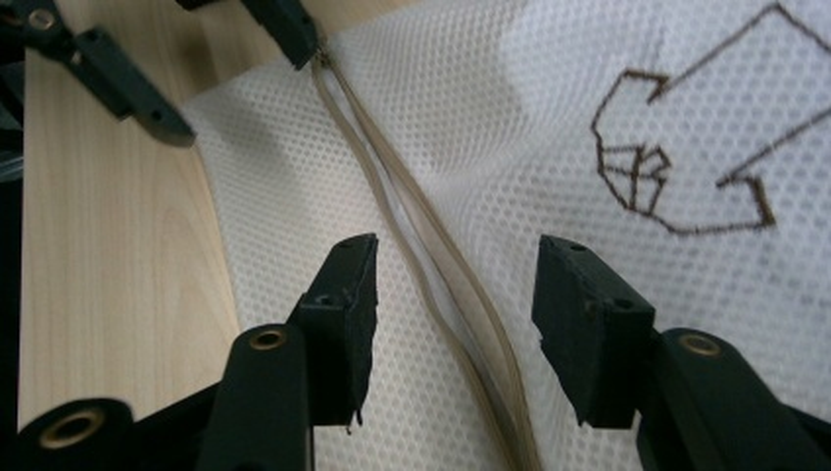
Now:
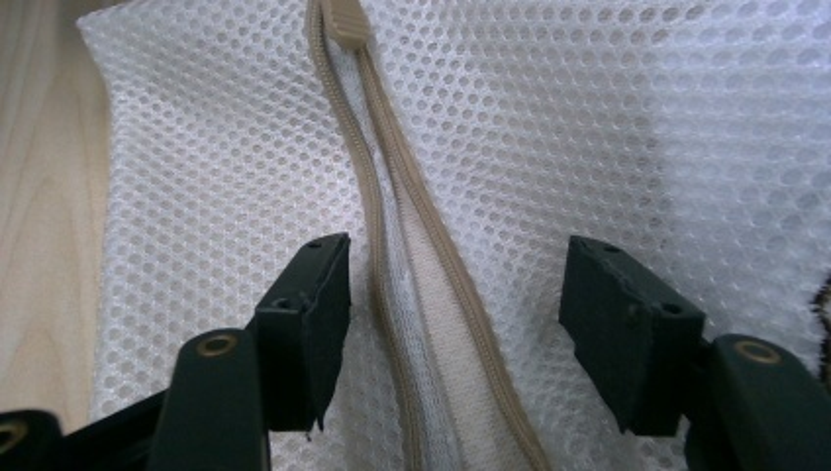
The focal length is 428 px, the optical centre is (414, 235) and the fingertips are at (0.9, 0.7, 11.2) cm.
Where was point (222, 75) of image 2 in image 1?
[268, 121]
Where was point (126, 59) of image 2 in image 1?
[209, 124]
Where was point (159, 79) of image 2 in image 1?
[230, 131]
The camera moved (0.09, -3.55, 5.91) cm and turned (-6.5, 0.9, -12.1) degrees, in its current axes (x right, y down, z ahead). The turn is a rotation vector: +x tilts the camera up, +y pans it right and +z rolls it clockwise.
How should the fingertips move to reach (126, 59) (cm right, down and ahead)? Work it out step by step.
Same point in image 1: (209, 124)
Lens distortion: small
With the camera's turn undone = (209, 124) rotated by (6.5, -0.9, 12.1) degrees = (226, 26)
Disparity in x = 226 - 126 = 100 px
Pixels from centre = 226 - 414 = -188 px
Depth = (focal length × move right - pixels from centre × move ahead) / disparity = (428 × 0.09 - (-188) × 5.91) / 100 = (38.52 - (-1111.08)) / 100 = 1149.6 / 100 = 11.5 cm
Right of the camera ≈ -7.9 cm
Down from the camera ≈ -4.8 cm
Offset = (right, down, depth) - fingertips = (-7.9, -4.8, 11.5) - (0.9, 0.7, 11.2) = (-8.8, -5.5, 0.3) cm
Is that point where the fingertips would close? no
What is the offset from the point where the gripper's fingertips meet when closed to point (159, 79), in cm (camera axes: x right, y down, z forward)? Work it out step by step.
Same point in image 1: (230, 131)
Lens distortion: small
With the camera's turn undone = (230, 131) rotated by (6.5, -0.9, 12.1) degrees = (247, 38)
Disparity in x = 247 - 159 = 88 px
Pixels from centre = 247 - 414 = -167 px
Depth = (focal length × move right - pixels from centre × move ahead) / disparity = (428 × 0.09 - (-167) × 5.91) / 88 = (38.52 - (-986.97)) / 88 = 1025.49 / 88 = 11.7 cm
Right of the camera = (x - centre x) × depth / focal length = (159 - 414) × 11.7 / 428 = -7.0 cm
Down from the camera = (y - centre y) × depth / focal length = (79 - 235) × 11.7 / 428 = -4.3 cm
Offset = (right, down, depth) - fingertips = (-7.0, -4.3, 11.7) - (0.9, 0.7, 11.2) = (-7.9, -5.0, 0.5) cm
Is that point where the fingertips would close? no
